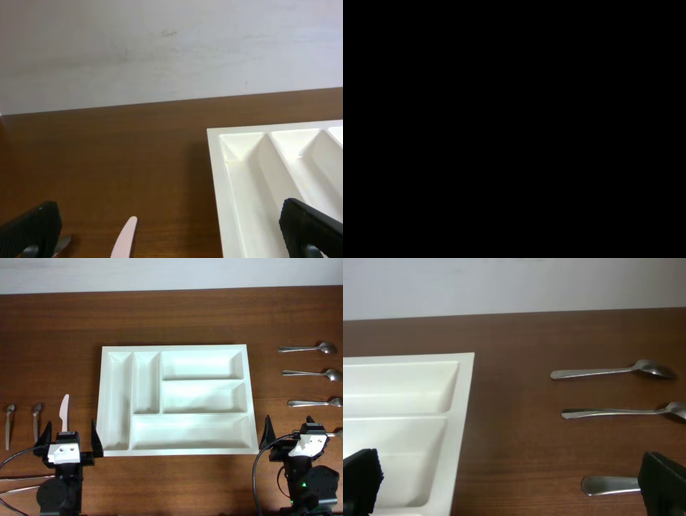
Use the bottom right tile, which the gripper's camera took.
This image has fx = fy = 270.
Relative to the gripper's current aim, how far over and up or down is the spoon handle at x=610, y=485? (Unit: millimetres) right: 100; down: 145
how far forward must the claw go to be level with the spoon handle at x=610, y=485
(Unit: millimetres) 119
